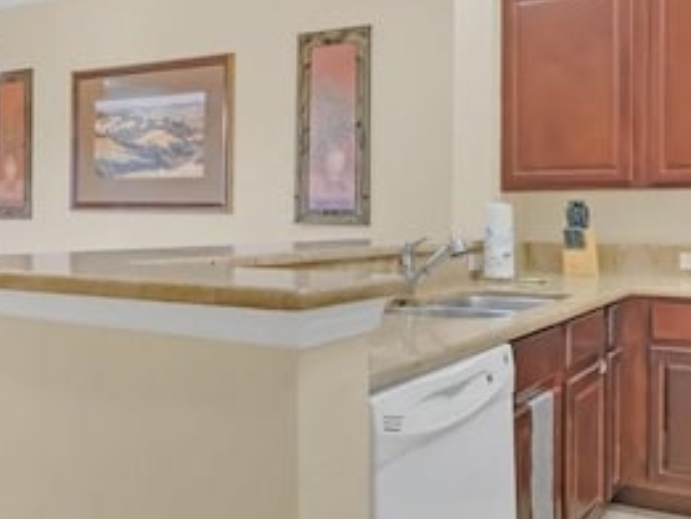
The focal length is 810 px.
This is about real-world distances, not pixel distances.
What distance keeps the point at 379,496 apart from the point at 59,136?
5051mm

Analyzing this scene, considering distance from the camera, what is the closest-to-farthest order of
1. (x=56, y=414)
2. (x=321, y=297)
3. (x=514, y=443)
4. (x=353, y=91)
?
(x=321, y=297)
(x=56, y=414)
(x=514, y=443)
(x=353, y=91)

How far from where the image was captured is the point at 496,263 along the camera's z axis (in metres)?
3.34

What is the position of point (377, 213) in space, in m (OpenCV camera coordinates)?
(0.18, -0.26, 4.44)

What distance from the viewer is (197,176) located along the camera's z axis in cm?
517

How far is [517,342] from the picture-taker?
2.15m

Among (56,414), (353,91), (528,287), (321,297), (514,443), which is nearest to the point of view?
(321,297)

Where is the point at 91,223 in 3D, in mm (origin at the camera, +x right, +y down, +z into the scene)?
(-1732, -259, 5751)

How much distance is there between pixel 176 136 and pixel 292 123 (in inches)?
35.1

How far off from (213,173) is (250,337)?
3905mm

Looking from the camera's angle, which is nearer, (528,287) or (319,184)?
(528,287)

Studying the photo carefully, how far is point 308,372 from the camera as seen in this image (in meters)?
1.28

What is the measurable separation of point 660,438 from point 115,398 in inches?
88.0

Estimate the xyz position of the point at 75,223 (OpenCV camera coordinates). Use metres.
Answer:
(-1.87, -0.26, 5.84)

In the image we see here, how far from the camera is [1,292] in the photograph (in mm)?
1647

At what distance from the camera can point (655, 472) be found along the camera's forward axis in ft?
9.96

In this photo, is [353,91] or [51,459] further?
[353,91]

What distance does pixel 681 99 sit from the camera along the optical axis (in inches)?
124

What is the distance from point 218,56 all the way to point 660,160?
2.87 m

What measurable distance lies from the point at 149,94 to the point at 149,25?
0.46 metres

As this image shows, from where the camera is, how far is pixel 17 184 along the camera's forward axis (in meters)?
6.14

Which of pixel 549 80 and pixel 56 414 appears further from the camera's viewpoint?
pixel 549 80

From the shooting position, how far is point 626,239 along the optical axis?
12.0ft
